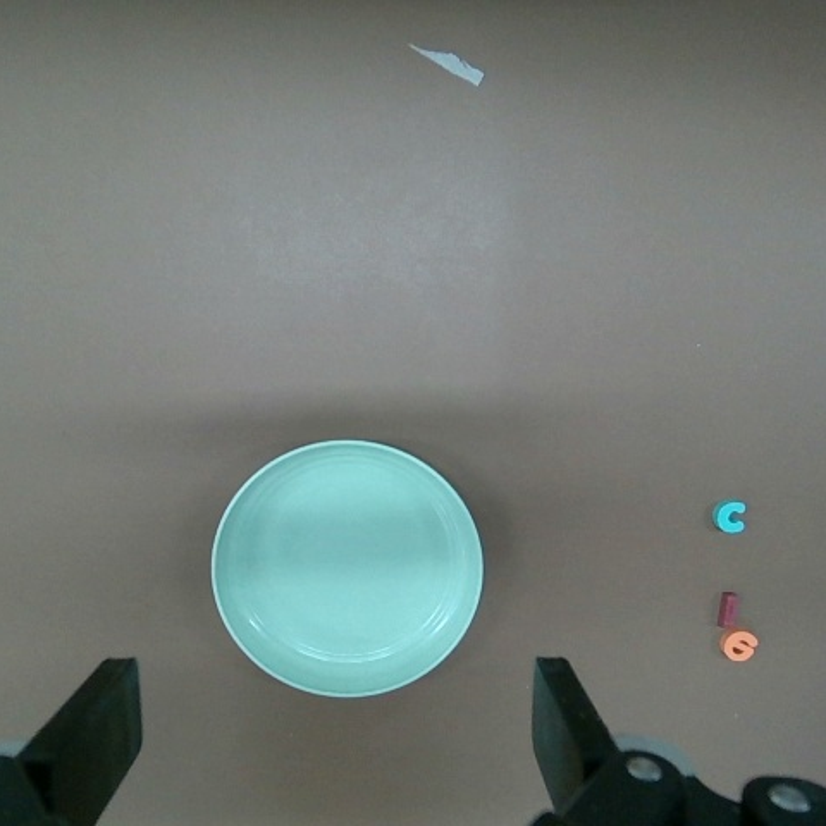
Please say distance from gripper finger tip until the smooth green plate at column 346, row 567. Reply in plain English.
The distance from the fingertips to the smooth green plate at column 346, row 567 is 34.5 centimetres.
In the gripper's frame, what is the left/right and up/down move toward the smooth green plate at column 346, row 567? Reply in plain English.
To center the smooth green plate at column 346, row 567 on the tool axis, the gripper moves 1.6 centimetres left and 7.8 centimetres down.
